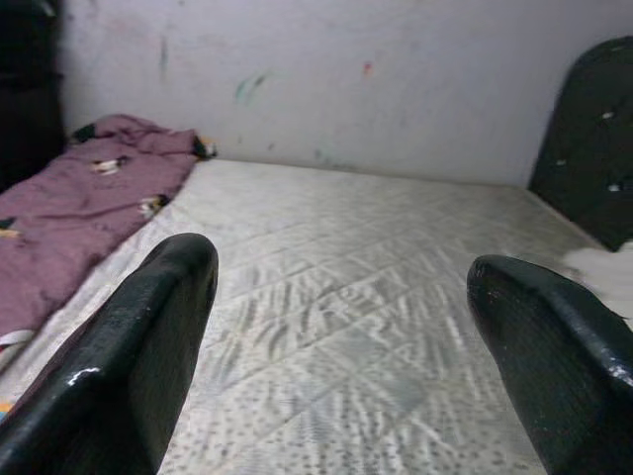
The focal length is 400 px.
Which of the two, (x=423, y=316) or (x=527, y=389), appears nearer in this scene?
(x=527, y=389)

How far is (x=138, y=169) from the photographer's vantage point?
1.26m

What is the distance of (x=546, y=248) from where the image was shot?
1.12m

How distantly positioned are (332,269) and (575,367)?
85.5 cm

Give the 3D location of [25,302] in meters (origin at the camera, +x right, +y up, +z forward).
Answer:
(-0.505, -0.110, 0.692)

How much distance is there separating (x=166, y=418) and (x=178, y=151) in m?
1.45

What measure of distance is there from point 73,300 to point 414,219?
0.90 metres

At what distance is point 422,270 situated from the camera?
95.1cm

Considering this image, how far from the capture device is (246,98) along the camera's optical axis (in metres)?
1.46

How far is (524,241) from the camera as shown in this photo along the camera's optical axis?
114.4 cm

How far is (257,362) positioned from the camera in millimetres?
652

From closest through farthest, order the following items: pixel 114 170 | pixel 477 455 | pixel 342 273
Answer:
pixel 477 455
pixel 342 273
pixel 114 170

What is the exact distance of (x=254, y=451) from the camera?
0.52 meters

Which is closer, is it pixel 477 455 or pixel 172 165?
pixel 477 455

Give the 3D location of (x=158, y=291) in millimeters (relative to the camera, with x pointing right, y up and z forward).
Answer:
(-28, -9, 71)

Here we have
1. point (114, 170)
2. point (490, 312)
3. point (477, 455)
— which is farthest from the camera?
point (114, 170)

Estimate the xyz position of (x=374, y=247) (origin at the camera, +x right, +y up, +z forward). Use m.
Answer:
(0.143, -0.025, 1.027)

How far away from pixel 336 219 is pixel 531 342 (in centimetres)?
108.5

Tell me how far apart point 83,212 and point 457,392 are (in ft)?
3.01

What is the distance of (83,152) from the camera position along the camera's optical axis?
1.32m

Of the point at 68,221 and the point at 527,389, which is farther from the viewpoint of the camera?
the point at 68,221

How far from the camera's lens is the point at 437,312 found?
815 mm

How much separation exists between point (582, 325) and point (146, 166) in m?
1.38
